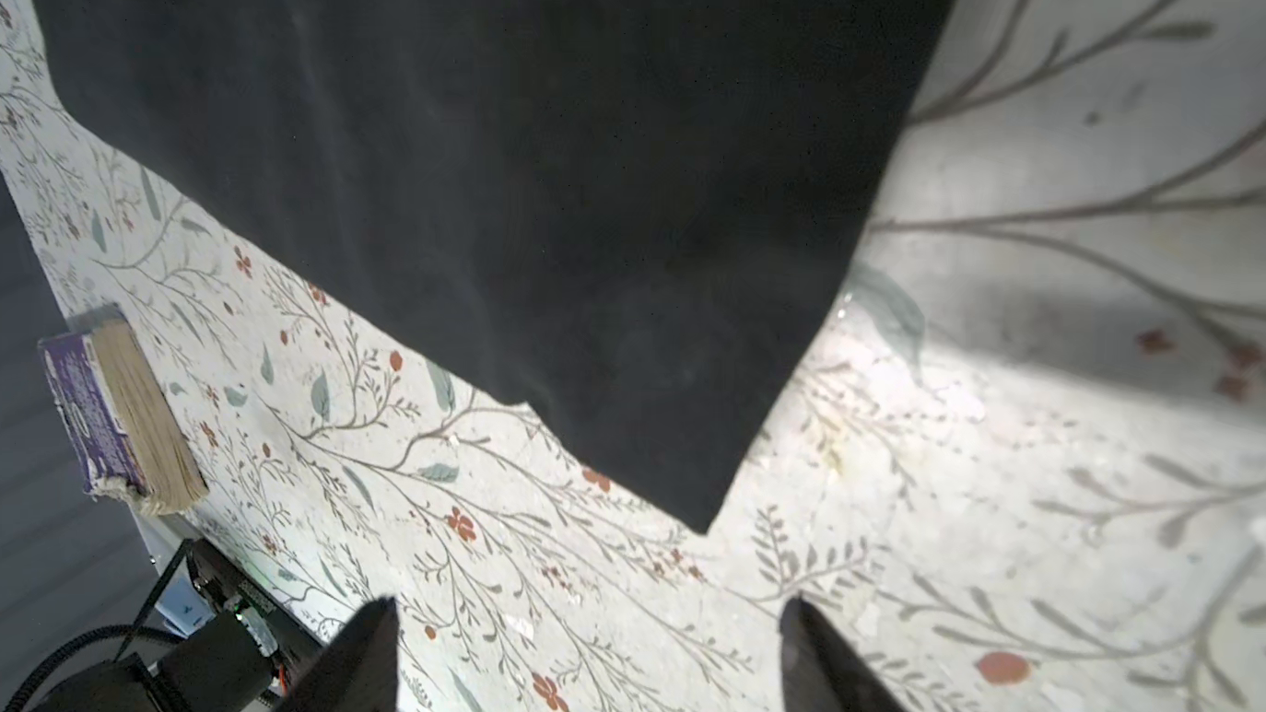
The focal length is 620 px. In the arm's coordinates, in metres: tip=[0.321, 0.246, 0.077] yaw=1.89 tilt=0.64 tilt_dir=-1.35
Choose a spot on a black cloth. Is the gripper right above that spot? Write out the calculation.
Black cloth: at (507, 17)
Going straight down, the gripper lands at: (745, 429)
Offset right in the picture: about -0.040 m
Offset up in the picture: about 0.081 m
Picture right, in the arm's axes = (cos(yaw), sin(yaw)) = (cos(1.89), sin(1.89)) = (-0.314, 0.949)
Picture up, in the arm's axes = (-sin(yaw), cos(yaw)) = (-0.949, -0.314)
Move = offset right * picture right + offset up * picture up = -0.040 * (-0.314, 0.949) + 0.081 * (-0.949, -0.314) = (-0.064, -0.063) m
Target = tip + move = (0.321, 0.246) + (-0.064, -0.063) = (0.257, 0.183) m
Distance to move = sqrt((-0.064)^2 + (-0.063)^2) = 0.090 m
Lined up (within 0.02 m)? 0.090 >= 0.02, so no
